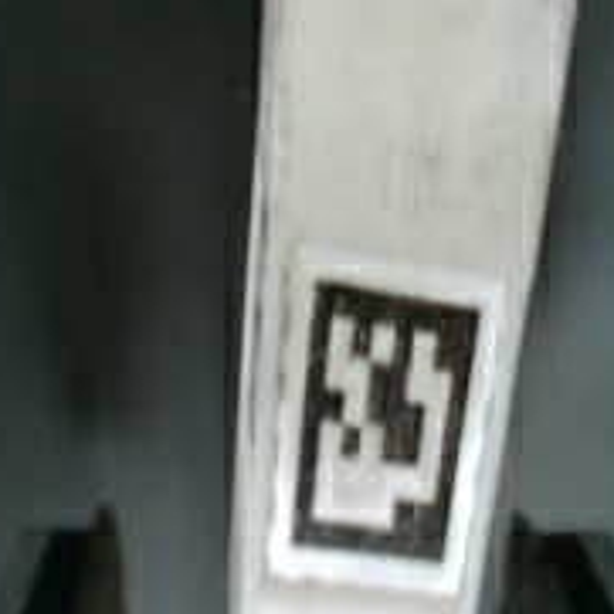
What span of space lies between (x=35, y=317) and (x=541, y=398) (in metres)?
0.089

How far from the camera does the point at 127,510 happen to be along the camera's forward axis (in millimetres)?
95

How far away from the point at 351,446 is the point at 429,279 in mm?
15

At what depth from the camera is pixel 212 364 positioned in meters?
0.092

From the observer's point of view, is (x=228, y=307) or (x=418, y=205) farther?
(x=228, y=307)

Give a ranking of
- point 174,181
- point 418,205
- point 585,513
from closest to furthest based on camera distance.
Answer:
1. point 418,205
2. point 174,181
3. point 585,513

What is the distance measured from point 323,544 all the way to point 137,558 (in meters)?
0.044

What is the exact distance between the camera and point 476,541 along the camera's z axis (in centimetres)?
7.2

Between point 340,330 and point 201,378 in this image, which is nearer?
point 340,330

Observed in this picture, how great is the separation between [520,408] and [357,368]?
50mm

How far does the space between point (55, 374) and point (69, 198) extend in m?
0.018

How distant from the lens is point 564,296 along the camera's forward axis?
0.322 ft

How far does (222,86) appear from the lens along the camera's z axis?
0.272 feet

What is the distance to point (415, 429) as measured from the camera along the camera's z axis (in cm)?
6.8

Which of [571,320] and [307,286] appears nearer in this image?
[307,286]

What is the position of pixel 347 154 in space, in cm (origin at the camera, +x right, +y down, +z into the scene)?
(0.5, -1.0, 6.1)

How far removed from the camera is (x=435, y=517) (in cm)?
7.1

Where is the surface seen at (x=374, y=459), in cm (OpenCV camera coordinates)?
(0.8, 1.1, 6.8)

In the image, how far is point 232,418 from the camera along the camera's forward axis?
9.5 cm

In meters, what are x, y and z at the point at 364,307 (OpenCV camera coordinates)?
(0.007, 0.000, 0.064)

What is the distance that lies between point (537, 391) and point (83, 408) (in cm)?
8.1

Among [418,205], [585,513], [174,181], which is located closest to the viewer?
[418,205]

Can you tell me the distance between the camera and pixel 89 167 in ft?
0.271
